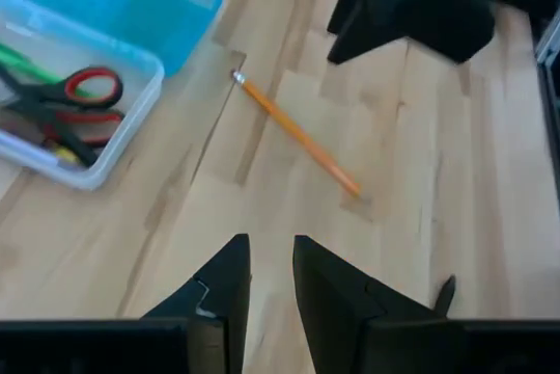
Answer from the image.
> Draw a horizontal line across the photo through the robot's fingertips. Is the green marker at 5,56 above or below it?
The green marker at 5,56 appears above the robot's fingertips in the photo.
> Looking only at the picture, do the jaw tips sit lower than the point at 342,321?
No.
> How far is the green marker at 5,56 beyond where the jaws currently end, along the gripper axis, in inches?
That'd be 9.1 inches.
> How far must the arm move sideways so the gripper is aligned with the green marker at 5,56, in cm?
For the green marker at 5,56: 22.8 centimetres to the left.
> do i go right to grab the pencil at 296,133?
yes
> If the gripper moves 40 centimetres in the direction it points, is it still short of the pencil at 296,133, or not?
no
